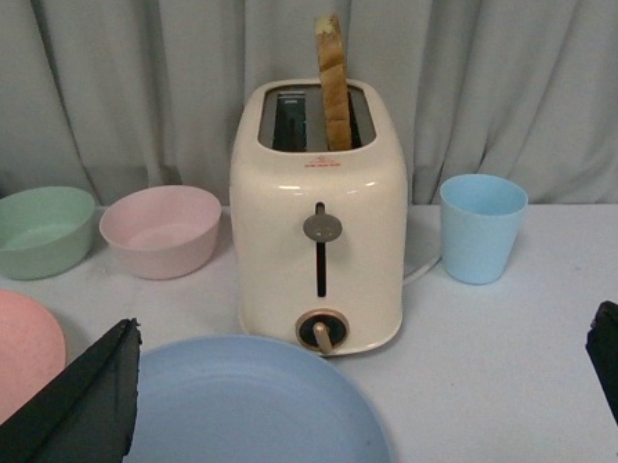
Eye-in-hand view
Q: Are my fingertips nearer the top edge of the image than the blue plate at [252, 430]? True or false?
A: True.
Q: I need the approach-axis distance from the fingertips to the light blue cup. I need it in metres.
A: 0.32 m.
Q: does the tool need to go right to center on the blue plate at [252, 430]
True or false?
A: False.
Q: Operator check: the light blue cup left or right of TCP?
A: Right.
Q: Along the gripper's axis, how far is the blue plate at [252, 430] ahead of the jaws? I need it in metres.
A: 0.17 m.
